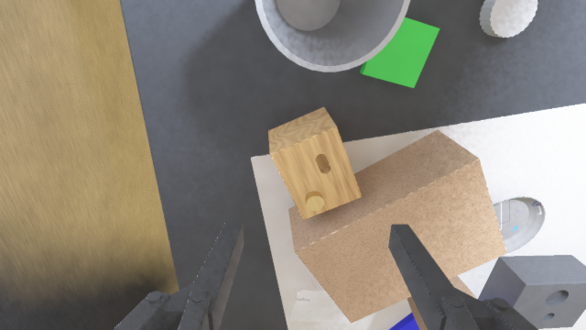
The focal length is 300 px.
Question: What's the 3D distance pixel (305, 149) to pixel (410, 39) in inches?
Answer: 5

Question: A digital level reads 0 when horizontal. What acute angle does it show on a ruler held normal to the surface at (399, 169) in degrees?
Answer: 0

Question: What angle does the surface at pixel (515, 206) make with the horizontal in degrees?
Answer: 0

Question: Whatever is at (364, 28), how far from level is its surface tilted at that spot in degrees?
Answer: 82

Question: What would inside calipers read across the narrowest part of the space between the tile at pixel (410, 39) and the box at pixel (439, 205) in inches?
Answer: 2

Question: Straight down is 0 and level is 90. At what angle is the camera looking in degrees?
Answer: 28

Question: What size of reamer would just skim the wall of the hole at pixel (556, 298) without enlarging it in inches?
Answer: 1

